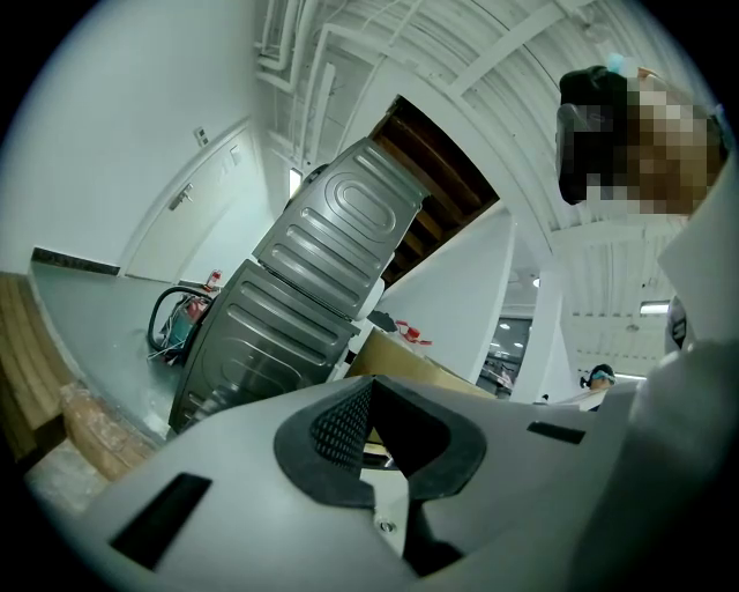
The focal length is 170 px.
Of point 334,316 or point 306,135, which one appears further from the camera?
point 306,135

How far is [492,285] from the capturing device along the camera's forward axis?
1.229 metres

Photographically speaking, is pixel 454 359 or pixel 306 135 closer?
pixel 454 359

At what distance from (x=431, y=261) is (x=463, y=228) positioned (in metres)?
0.618

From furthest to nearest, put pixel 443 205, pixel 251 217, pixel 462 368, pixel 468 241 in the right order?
pixel 251 217, pixel 468 241, pixel 443 205, pixel 462 368

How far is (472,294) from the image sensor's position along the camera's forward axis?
136.4 cm

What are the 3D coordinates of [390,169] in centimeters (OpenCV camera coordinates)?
(11.1, -67.1, 83.6)

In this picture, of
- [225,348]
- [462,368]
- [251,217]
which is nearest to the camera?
[225,348]

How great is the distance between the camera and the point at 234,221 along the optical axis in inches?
96.98

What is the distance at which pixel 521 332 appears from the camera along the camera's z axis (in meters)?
3.043

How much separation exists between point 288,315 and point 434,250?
186.0cm

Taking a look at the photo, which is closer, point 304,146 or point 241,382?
point 241,382

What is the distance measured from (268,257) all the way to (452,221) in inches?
72.42

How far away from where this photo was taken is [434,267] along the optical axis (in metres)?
2.118

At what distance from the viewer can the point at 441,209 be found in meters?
1.673

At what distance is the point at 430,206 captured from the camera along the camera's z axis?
171.2 centimetres

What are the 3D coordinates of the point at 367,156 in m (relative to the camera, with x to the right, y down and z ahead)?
(-0.014, -0.711, 0.781)

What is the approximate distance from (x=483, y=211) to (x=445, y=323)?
1231mm

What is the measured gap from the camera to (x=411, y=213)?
34.69 inches

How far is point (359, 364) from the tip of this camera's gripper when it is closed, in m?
0.939

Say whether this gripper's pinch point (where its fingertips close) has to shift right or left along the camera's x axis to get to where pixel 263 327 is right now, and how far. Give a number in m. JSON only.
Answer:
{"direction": "left", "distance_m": 0.412}

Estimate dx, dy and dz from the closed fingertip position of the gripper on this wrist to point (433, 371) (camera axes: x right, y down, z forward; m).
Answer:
(0.221, 0.236, 0.472)

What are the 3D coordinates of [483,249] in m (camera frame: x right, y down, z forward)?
(1.116, -0.426, 1.530)

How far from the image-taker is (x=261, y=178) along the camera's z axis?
94.92 inches

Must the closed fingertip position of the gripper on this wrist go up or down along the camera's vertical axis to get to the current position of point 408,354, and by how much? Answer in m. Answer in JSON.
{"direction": "down", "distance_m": 0.211}

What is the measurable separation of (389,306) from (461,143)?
6.846ft

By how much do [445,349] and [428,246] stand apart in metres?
1.290
